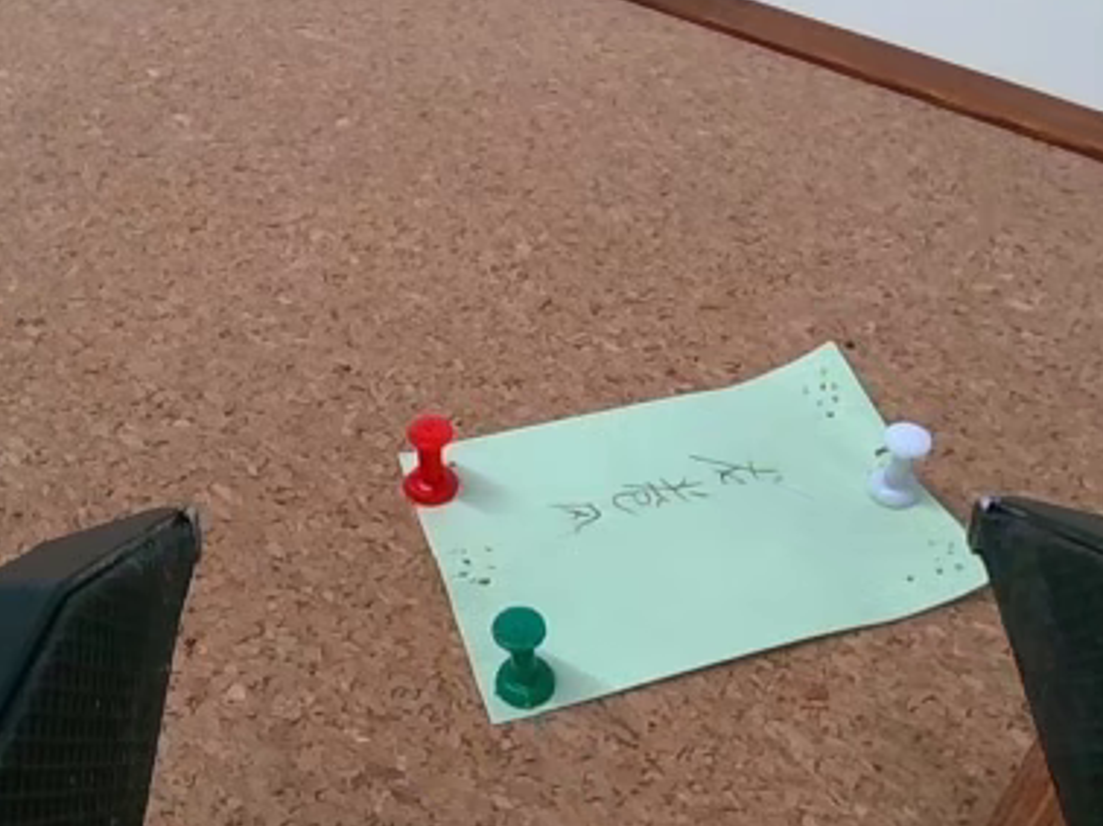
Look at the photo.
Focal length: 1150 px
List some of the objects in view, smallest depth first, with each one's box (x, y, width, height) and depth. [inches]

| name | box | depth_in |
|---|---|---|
| green push pin | [490, 607, 64, 102] | 5.9 |
| green paper note | [417, 344, 569, 380] | 6.6 |
| white push pin | [870, 423, 61, 85] | 6.8 |
| red push pin | [403, 414, 58, 91] | 6.8 |

